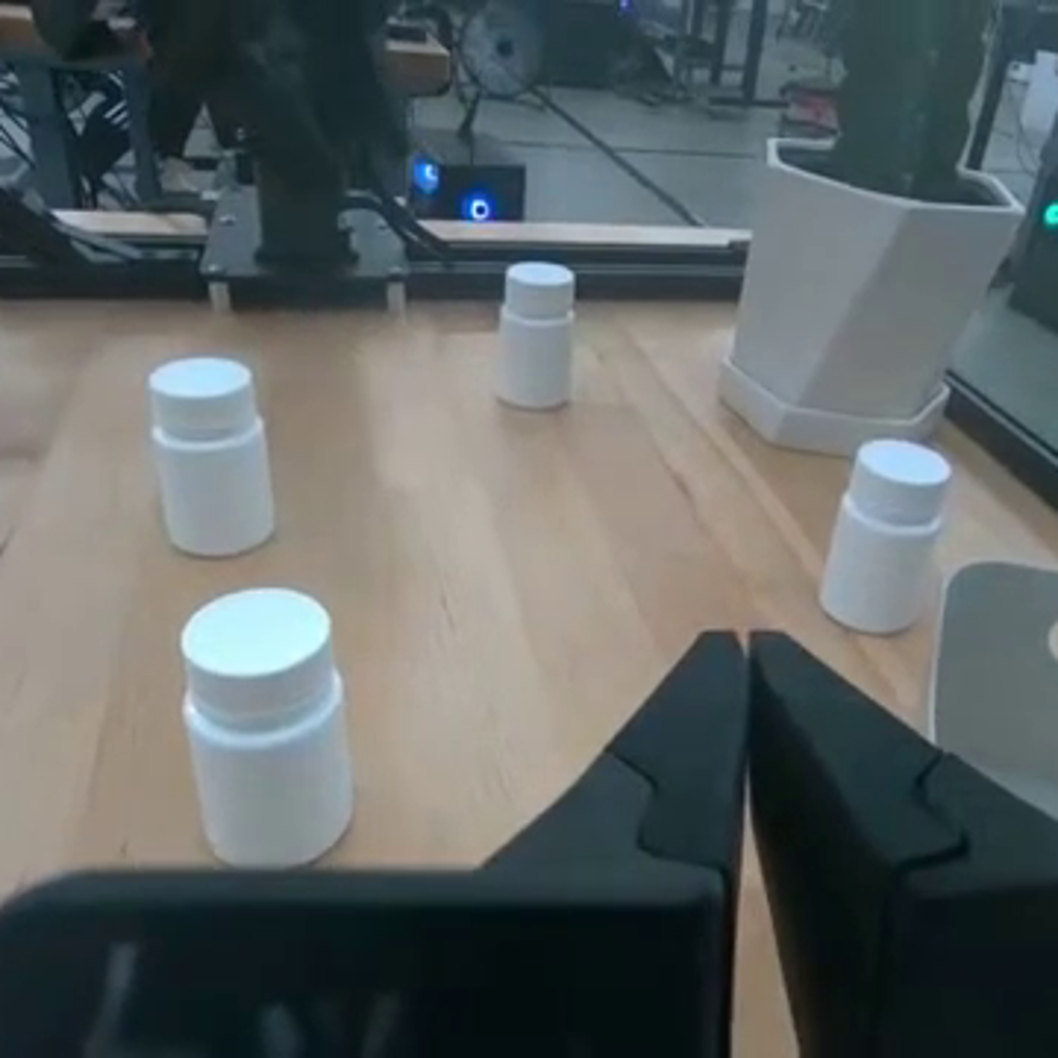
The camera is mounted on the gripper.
- To pan the camera from the white cap at x=900, y=474 toward the bottle at x=265, y=692, which way should it turn, right or left?
- left
- Going straight to the white cap at x=900, y=474 from the bottle at x=265, y=692, does the wrist move toward the image's right or left side?
- right
